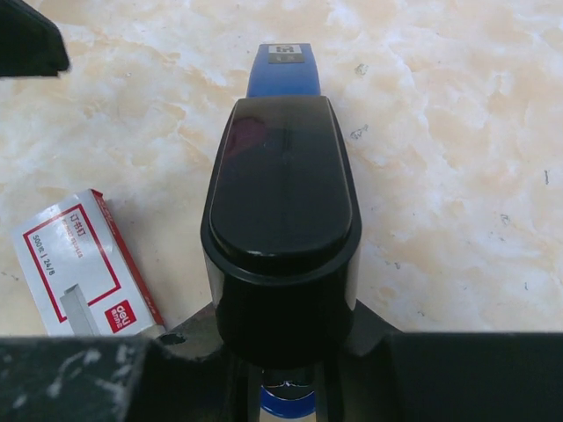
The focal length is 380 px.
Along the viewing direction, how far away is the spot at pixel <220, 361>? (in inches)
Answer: 2.7 in
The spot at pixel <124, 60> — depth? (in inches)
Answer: 8.3 in
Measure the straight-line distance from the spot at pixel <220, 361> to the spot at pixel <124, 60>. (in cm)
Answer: 19.4 cm
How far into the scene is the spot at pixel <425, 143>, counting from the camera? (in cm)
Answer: 18.2 cm
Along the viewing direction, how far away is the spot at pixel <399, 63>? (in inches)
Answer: 7.8 in
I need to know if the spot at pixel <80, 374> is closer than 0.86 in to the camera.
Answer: No
